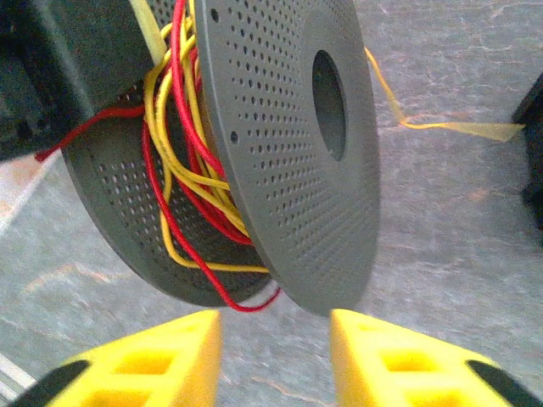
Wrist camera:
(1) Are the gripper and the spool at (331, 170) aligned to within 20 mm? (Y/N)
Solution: N
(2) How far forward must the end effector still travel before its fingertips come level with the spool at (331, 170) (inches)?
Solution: Roughly 2.9 in
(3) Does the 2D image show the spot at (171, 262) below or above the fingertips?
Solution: Above
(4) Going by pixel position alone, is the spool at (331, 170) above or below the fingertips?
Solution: Above
